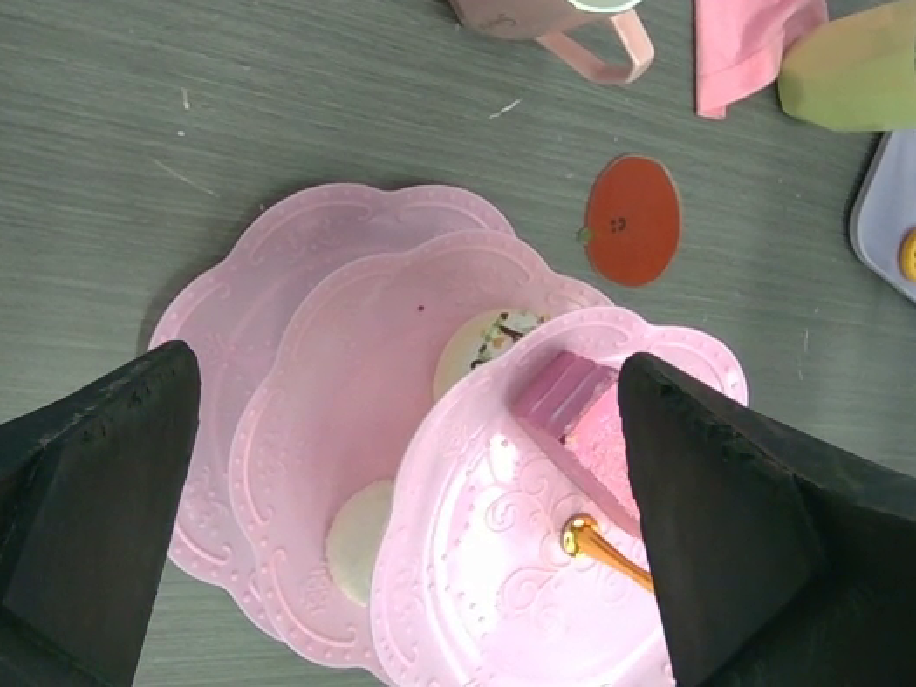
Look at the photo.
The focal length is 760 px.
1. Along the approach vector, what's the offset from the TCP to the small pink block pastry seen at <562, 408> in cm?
2.6 centimeters.
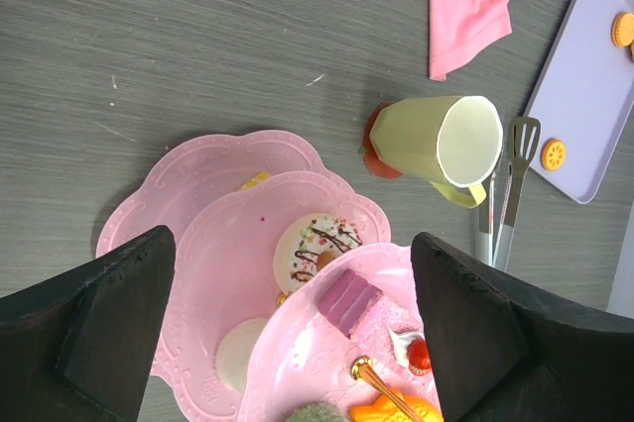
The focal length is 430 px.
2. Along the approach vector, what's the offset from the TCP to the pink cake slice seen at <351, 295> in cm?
0.9 centimeters.
